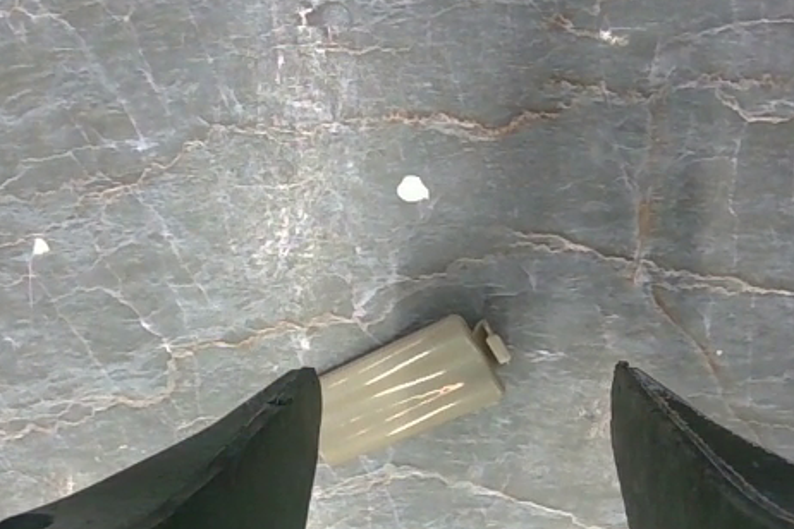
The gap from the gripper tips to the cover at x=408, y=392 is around 4.0 centimetres.
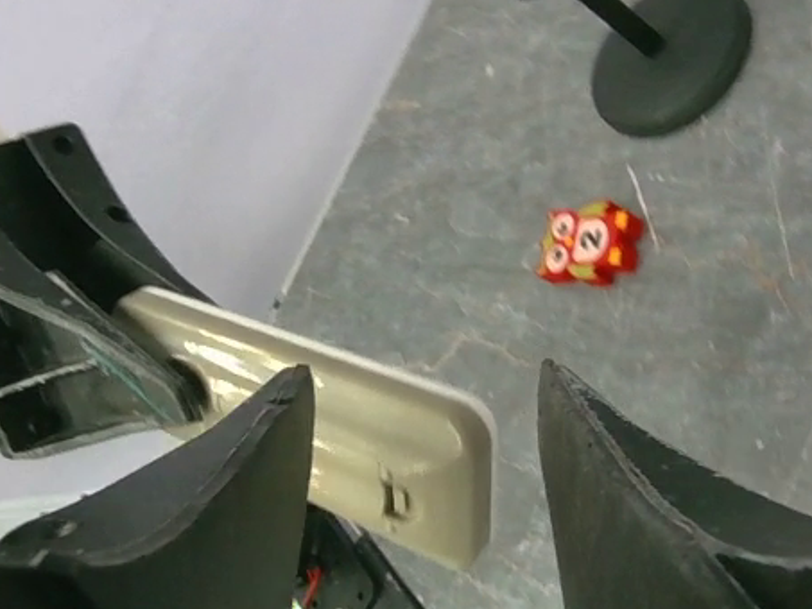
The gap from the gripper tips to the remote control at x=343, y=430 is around 5.1 centimetres.
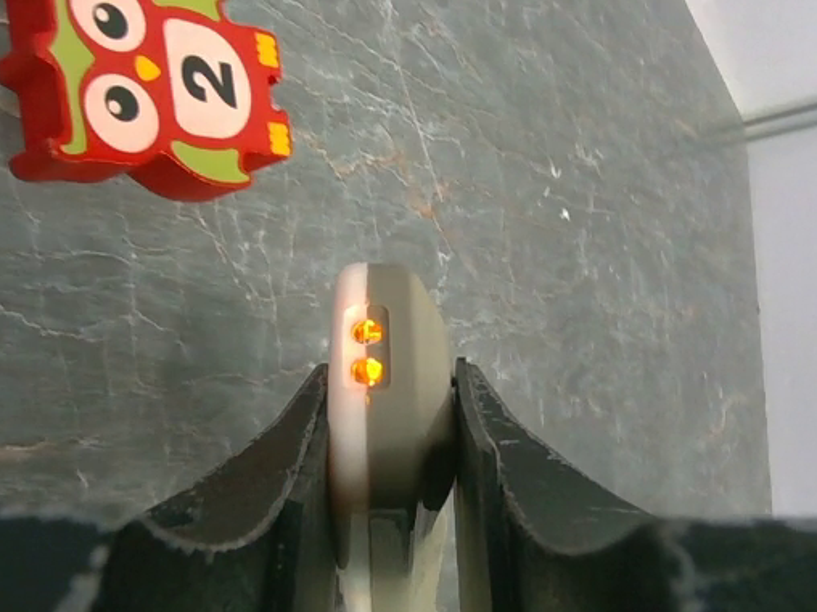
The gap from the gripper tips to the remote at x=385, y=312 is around 3.2 centimetres.
